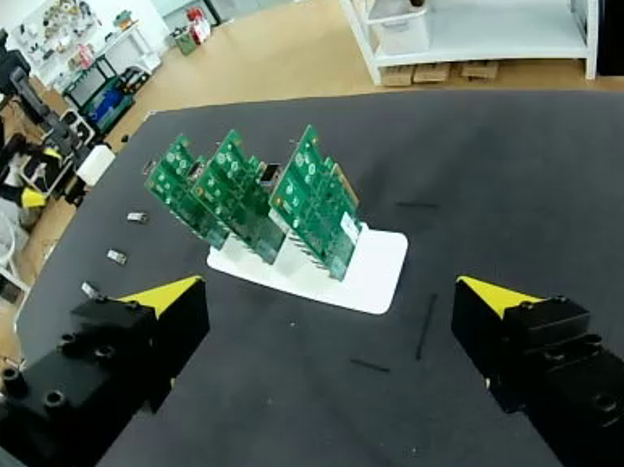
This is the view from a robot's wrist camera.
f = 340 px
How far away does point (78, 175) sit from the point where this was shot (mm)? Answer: 1716 mm
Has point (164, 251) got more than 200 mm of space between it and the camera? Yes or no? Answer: Yes
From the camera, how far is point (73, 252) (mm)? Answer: 596 mm
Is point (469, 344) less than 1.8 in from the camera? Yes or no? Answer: No
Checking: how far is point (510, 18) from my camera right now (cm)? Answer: 124 cm
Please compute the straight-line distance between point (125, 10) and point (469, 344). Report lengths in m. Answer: 5.06 m
